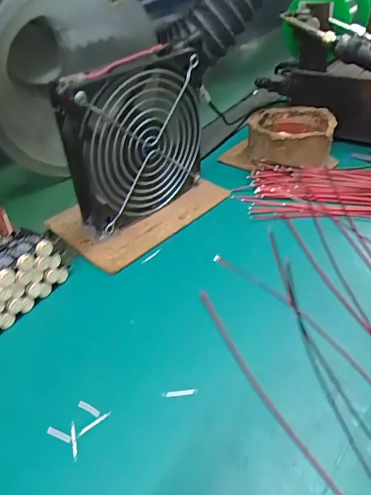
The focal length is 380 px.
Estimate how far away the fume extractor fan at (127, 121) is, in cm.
30.8
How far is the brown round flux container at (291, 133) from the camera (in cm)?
39.5
